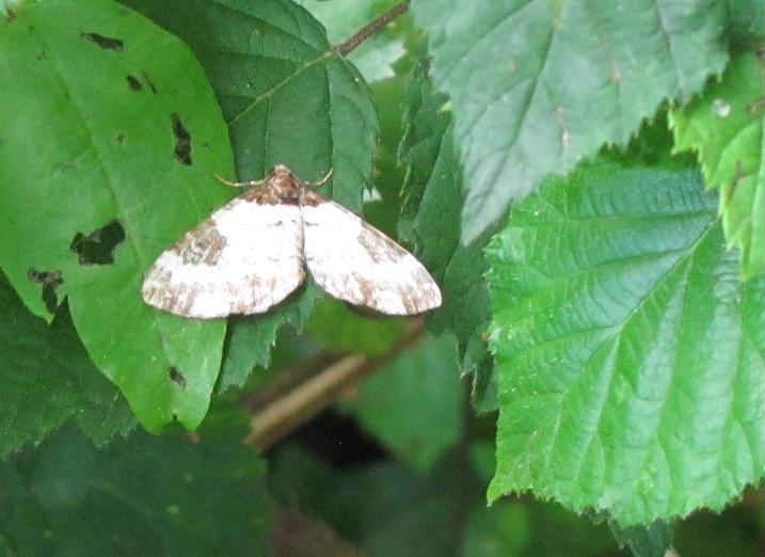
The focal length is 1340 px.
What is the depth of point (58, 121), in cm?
12.4
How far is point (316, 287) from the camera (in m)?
0.141
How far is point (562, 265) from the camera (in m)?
0.133
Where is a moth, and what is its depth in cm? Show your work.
Location: (283, 256)
Edge pixels: (159, 256), (424, 267)
Span in pixels = √((424 - 159)² + (267 - 256)²) = 265 px
Actual span ≈ 2.8 cm
Distance = focal length · actual span / span in pixels = 1340 · 2.8 / 265 = 14.2 cm
